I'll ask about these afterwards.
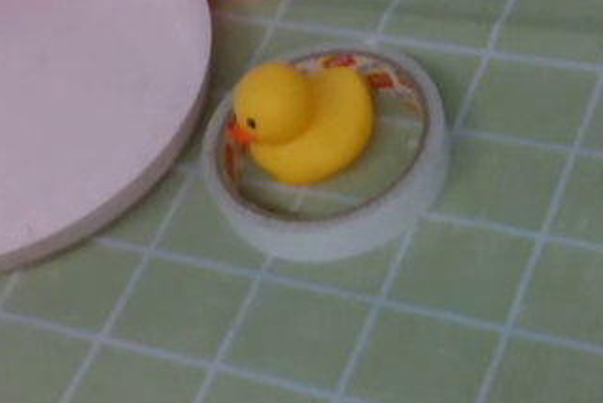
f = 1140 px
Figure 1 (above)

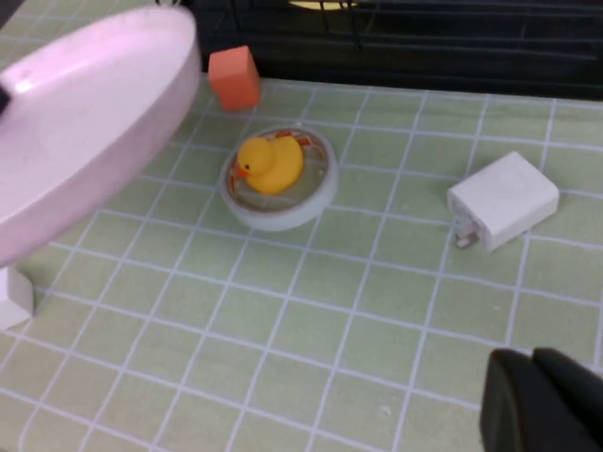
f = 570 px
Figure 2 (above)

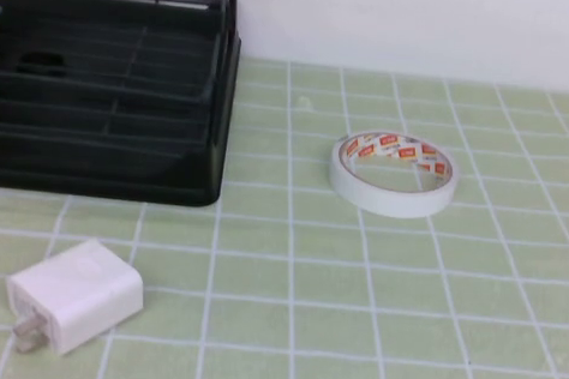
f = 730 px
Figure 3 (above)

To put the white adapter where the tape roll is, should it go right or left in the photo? Right.
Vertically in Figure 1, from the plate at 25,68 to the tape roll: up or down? Down.
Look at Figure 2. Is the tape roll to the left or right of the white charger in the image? Left.
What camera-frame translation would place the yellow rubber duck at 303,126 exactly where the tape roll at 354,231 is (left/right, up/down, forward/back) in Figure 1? Right by 0.7 inches, down by 1.5 inches and back by 0.0 inches.
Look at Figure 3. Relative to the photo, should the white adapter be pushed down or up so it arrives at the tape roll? Up.
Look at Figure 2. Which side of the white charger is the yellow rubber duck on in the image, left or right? Left.
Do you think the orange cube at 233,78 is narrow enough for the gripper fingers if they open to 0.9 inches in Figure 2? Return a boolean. False
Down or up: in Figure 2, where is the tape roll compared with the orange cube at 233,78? Down.
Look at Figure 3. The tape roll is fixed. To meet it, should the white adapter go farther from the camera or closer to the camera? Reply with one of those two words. Farther.
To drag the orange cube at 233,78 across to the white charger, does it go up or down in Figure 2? Down.
